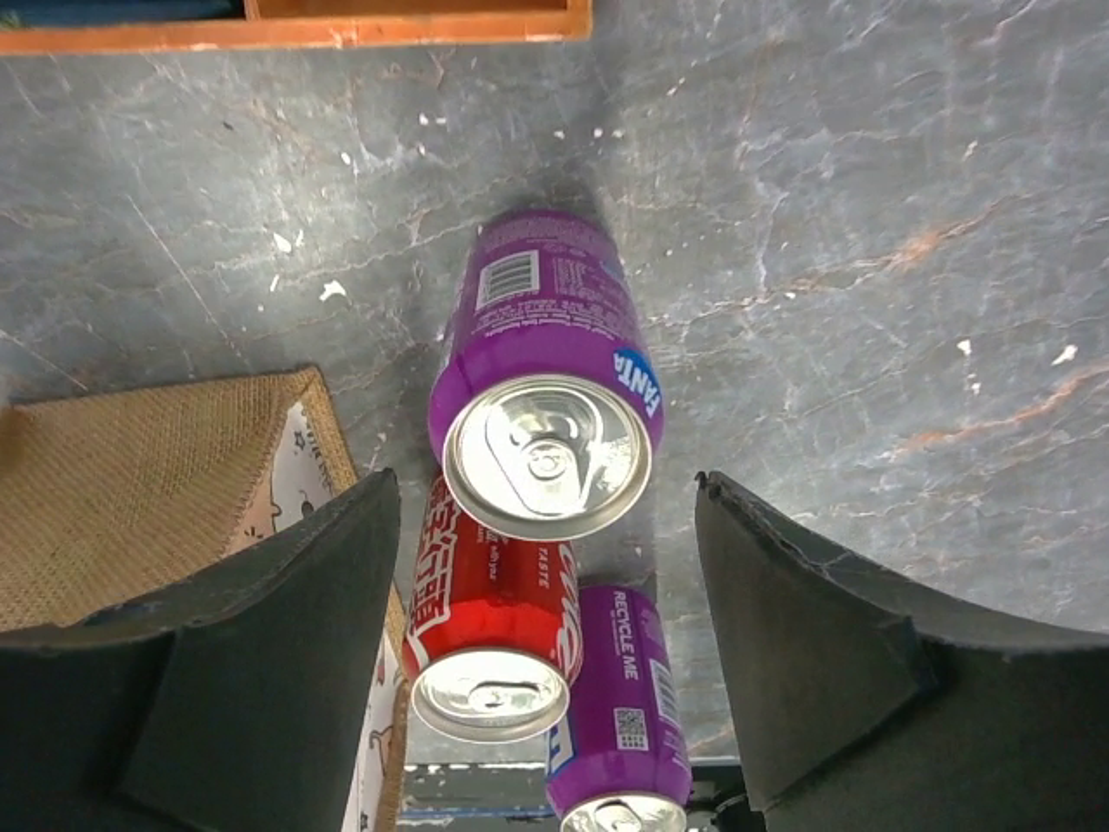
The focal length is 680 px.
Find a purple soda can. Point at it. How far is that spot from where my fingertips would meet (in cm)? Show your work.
Where the fingertips would meet: pixel (545, 494), depth: about 14.9 cm
Purple soda can: pixel (544, 415), depth: about 16.8 cm
Ahead = object depth - fingertip depth = 16.8 - 14.9 = 1.9 cm
Right of the fingertips: about 0.0 cm
Down from the fingertips: about -1.8 cm
Total distance = sqrt(ahead^2 + right^2 + down^2) = sqrt(1.9^2 + 0.0^2 + (-1.8)^2) = 2.6 cm
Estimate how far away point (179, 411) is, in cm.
27.6
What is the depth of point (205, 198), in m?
0.246
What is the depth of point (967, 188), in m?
0.253
